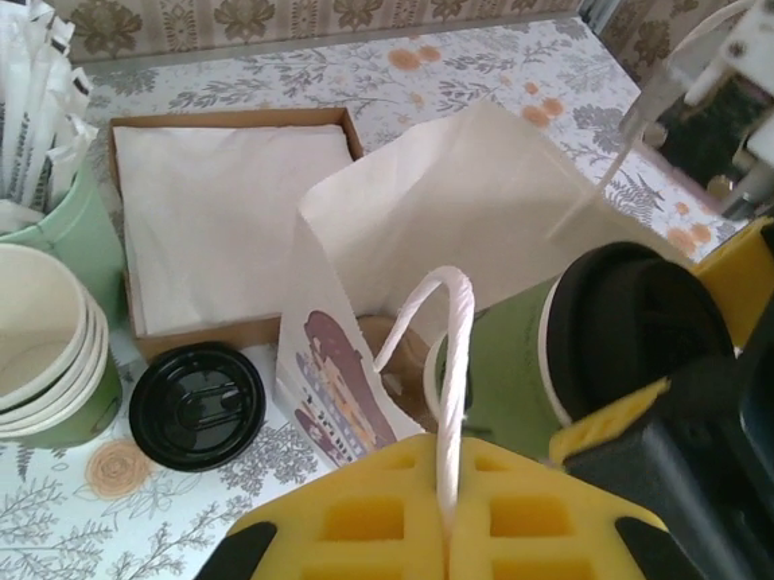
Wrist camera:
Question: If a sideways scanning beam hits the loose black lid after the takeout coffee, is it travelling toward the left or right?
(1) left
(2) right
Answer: 1

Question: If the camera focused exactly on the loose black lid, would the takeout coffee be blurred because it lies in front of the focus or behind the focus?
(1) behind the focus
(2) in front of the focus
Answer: 2

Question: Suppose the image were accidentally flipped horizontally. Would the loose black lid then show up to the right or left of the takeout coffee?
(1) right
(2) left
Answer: 1

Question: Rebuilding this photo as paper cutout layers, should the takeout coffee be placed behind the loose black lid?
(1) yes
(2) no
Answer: 2

